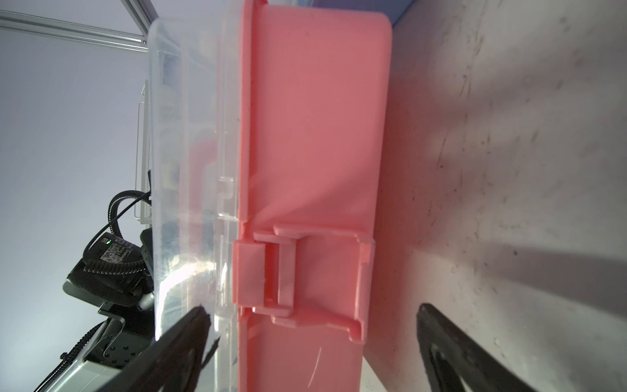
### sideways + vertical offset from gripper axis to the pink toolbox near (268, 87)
1.8 centimeters left, 8.3 centimeters up.

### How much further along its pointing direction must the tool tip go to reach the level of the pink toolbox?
~3.7 centimeters.

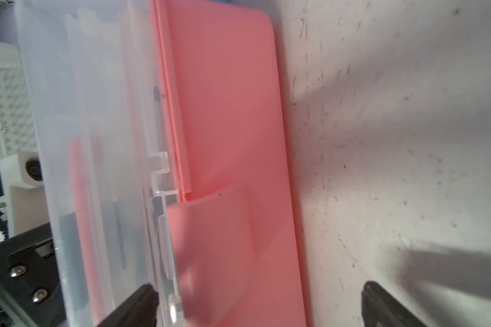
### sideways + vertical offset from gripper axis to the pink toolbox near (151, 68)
4.9 centimeters left, 8.1 centimeters up.

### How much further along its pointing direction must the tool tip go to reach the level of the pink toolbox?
~4.7 centimeters.

